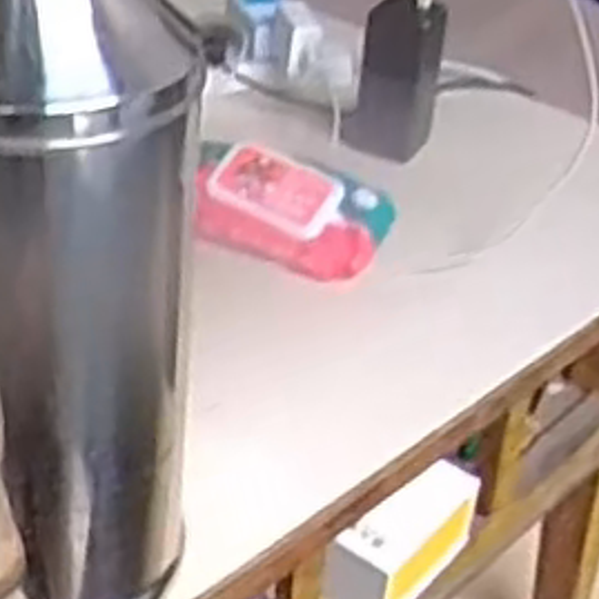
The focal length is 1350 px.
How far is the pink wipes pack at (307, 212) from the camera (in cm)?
101.1
